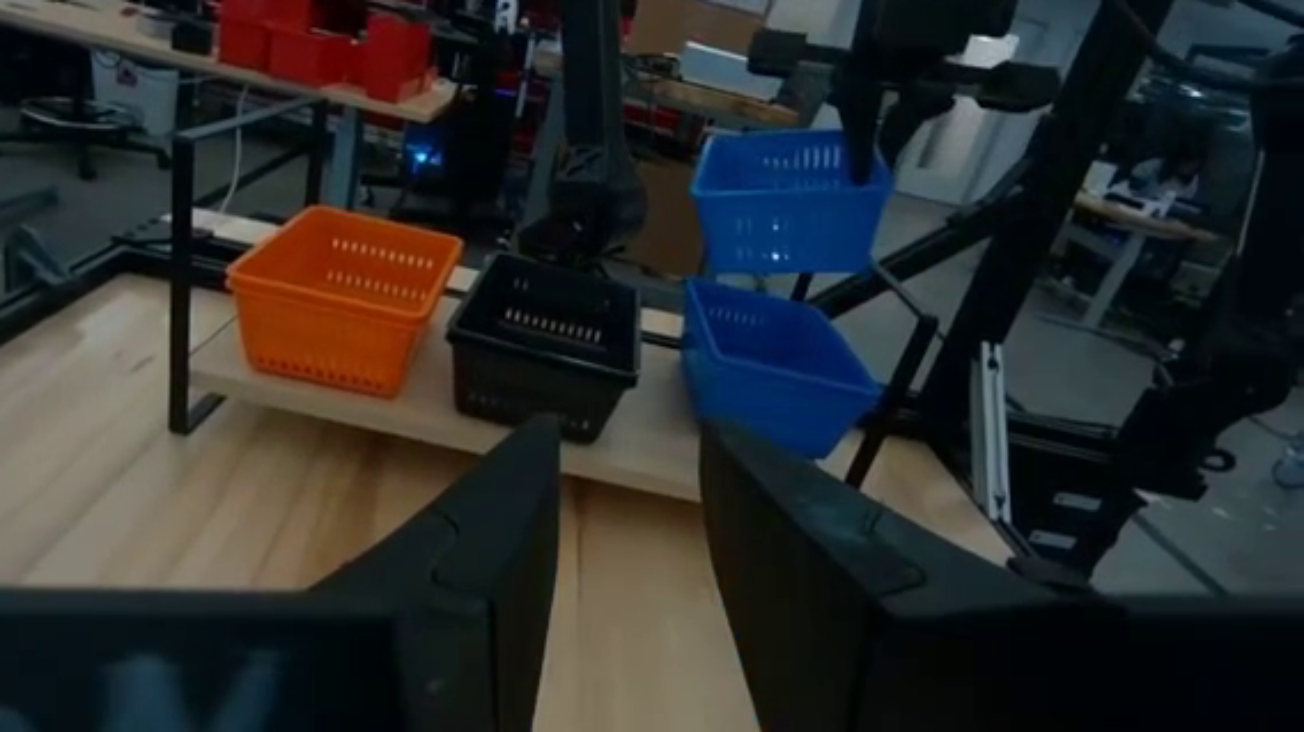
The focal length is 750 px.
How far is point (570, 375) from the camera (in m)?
0.428
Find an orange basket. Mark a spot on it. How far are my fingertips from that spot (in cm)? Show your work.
Where the fingertips would meet: pixel (643, 455), depth ≈ 11.0 cm
Orange basket: pixel (331, 349), depth ≈ 43.0 cm
Ahead = object depth - fingertip depth = 43.0 - 11.0 = 32.0 cm
Right of the fingertips ≈ -15.0 cm
Down from the fingertips ≈ -0.5 cm
Total distance = sqrt(ahead^2 + right^2 + down^2) = sqrt(32.0^2 + (-15.0)^2 + (-0.5)^2) = 35.3 cm
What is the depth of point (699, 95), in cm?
212.1
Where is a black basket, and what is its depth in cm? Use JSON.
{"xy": [547, 320], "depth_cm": 56.8}
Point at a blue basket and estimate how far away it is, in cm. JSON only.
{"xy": [790, 219], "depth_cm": 50.1}
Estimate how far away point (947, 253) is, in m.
0.618
